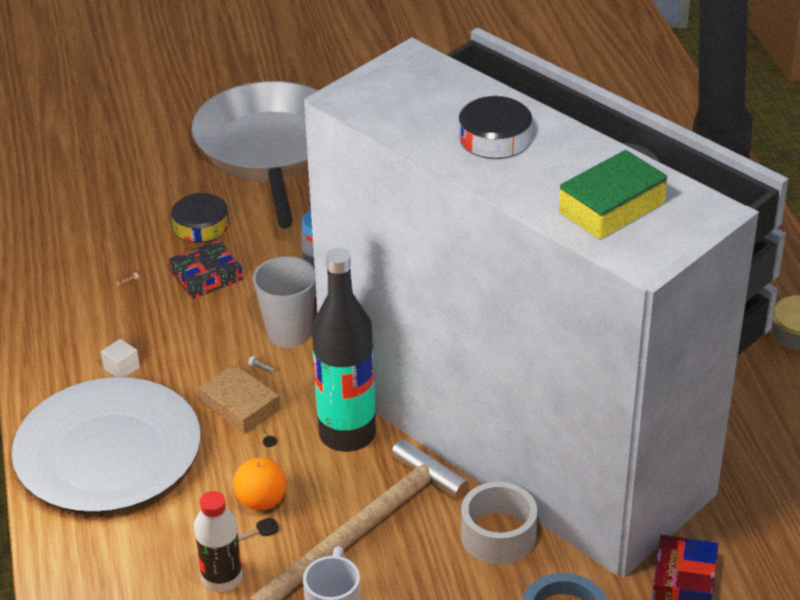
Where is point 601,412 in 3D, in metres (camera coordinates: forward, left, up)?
(1.980, -0.228, -0.127)

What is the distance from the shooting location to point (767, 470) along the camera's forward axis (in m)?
2.247

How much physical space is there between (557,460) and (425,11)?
4.104 ft

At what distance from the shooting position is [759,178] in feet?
6.609

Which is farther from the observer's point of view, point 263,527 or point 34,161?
point 34,161

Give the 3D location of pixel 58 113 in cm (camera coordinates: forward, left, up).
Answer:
(288.8, 56.4, 30.8)

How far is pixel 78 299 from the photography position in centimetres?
252.7

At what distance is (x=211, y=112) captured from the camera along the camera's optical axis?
2.829 m

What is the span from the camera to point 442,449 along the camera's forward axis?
2.263 metres

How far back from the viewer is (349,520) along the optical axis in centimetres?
216.2

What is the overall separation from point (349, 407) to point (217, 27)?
1.082 metres

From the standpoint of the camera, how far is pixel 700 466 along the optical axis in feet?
6.998

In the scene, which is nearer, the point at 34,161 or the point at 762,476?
the point at 762,476

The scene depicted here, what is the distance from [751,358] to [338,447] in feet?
1.933

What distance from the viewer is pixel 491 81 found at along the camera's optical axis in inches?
83.73

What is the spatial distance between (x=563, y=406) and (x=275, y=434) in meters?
0.458

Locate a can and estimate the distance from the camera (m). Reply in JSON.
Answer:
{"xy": [495, 127], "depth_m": 1.992}

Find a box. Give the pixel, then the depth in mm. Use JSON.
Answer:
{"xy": [239, 398], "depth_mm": 2324}

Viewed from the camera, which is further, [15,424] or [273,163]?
[273,163]
